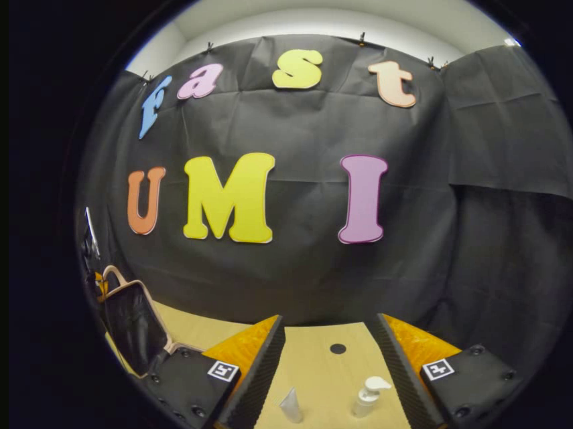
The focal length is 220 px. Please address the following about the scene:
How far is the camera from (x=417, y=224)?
28.09 inches

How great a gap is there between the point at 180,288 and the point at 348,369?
681 millimetres

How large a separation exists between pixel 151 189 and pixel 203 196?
25.4 centimetres

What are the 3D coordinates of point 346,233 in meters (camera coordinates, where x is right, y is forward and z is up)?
(0.199, 0.701, -0.070)

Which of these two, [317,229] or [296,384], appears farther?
[317,229]

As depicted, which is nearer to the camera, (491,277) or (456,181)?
(491,277)

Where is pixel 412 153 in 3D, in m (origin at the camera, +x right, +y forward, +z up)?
(0.451, 0.692, 0.275)

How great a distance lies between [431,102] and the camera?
67.5cm

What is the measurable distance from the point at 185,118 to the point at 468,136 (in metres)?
1.113

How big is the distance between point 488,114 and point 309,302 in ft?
3.615

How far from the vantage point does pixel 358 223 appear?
0.698m

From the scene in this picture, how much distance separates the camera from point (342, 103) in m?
0.689

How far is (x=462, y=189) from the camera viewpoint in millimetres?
691

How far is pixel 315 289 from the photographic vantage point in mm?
729

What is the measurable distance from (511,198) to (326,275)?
773mm

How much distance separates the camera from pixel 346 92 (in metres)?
0.686

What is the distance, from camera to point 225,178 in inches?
28.27

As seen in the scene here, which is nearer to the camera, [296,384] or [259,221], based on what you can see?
[296,384]

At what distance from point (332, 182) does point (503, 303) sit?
0.836 m

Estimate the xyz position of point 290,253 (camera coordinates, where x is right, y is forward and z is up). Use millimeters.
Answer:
(12, 714, -146)

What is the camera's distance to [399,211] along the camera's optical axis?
71.0 centimetres
